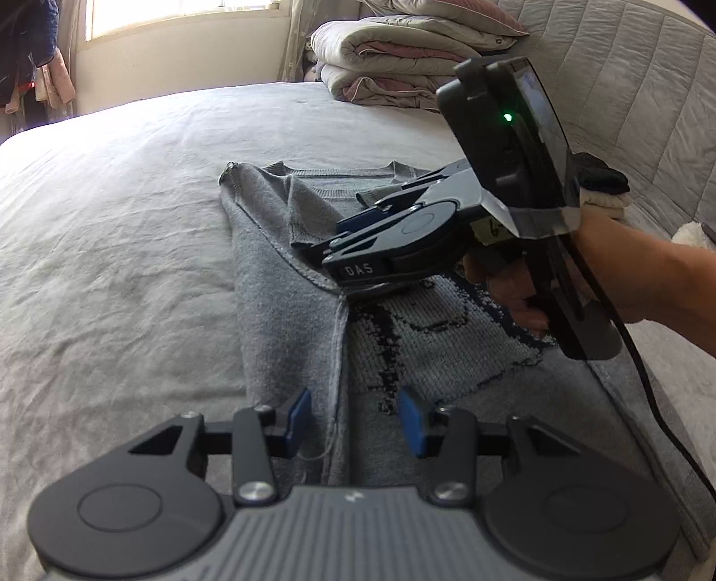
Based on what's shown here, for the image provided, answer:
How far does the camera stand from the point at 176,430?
0.08 meters

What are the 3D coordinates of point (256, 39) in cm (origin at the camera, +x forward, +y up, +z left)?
(155.2, 179.1, 62.9)

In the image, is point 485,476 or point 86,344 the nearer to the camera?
point 485,476

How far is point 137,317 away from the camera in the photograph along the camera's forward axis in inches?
7.59

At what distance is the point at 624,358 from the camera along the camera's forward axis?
205 millimetres

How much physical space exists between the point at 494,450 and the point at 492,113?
10.2 centimetres

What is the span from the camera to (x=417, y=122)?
2.229 ft

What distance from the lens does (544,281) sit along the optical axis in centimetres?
14.3

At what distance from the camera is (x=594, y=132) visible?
604mm

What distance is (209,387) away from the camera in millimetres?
165

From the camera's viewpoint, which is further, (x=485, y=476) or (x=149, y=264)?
(x=149, y=264)

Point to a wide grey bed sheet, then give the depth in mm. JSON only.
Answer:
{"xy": [112, 233], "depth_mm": 258}

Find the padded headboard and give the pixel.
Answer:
(627, 80)

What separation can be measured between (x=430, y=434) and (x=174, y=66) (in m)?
2.43

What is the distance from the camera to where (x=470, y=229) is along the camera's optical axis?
13.4 centimetres

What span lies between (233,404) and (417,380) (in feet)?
0.33

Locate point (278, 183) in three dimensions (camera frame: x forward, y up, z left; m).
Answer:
(0.298, 0.126, 0.071)

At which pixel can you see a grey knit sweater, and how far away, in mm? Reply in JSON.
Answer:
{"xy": [286, 286], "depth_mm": 211}

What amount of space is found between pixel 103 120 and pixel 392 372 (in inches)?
44.34

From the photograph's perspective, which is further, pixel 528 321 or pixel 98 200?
pixel 98 200
